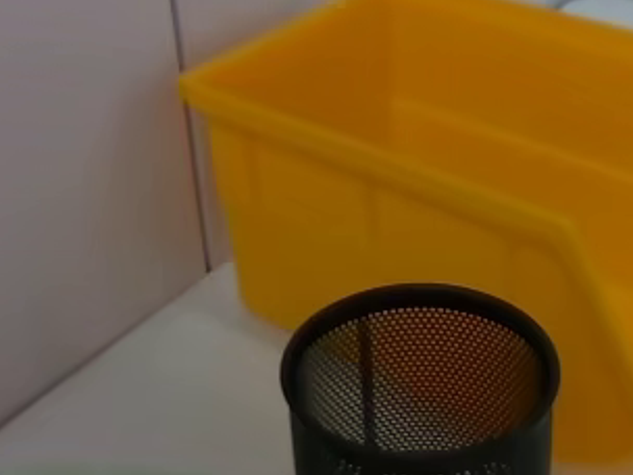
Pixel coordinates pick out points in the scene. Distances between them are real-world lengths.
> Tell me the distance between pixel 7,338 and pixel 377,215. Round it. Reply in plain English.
The distance from pixel 7,338 to pixel 377,215 is 16 cm.
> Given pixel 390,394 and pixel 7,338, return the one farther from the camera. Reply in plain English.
In this photo, of pixel 390,394 and pixel 7,338, the more distant one is pixel 7,338.
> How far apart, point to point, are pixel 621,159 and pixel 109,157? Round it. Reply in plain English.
Measured in 3D, the distance from pixel 621,159 to pixel 109,157 is 21 cm.
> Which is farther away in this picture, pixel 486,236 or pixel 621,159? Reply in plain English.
Depth comparison of pixel 486,236 and pixel 621,159: the farther is pixel 621,159.
